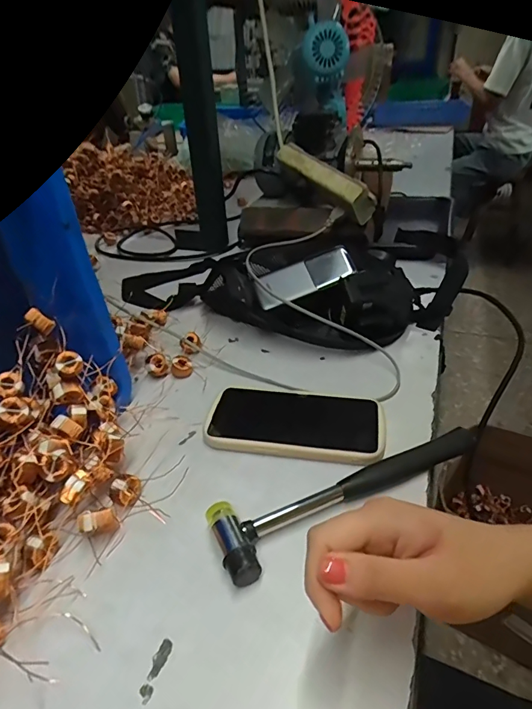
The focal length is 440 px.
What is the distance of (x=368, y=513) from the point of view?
0.233 metres

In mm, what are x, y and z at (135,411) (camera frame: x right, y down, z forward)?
(-134, 58, 447)

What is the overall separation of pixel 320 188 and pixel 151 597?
0.579 m

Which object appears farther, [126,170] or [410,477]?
[126,170]

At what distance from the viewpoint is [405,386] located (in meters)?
0.464

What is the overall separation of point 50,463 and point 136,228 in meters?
0.683

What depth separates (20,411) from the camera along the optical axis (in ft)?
1.162

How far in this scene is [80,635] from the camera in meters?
0.284

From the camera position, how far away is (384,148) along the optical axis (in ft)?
4.919

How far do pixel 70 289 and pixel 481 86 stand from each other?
2.384m

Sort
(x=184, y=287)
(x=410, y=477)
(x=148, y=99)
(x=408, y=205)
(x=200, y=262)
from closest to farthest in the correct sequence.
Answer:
(x=410, y=477) < (x=184, y=287) < (x=200, y=262) < (x=408, y=205) < (x=148, y=99)

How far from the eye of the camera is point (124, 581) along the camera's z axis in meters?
0.315

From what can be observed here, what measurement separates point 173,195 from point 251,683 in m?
0.956

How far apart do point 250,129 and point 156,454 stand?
95.1 centimetres

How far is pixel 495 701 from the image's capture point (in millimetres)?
448

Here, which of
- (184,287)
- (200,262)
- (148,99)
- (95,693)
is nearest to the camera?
(95,693)

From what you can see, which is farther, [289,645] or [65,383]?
[65,383]

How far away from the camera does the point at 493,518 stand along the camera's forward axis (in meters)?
1.005

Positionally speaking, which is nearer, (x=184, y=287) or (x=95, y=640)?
(x=95, y=640)

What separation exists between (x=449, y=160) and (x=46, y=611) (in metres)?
1.350

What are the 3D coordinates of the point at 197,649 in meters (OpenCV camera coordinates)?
(-0.044, 0.188, 0.279)

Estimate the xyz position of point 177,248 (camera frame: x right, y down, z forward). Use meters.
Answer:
(-0.161, -0.191, 0.790)

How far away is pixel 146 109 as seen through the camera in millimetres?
1304
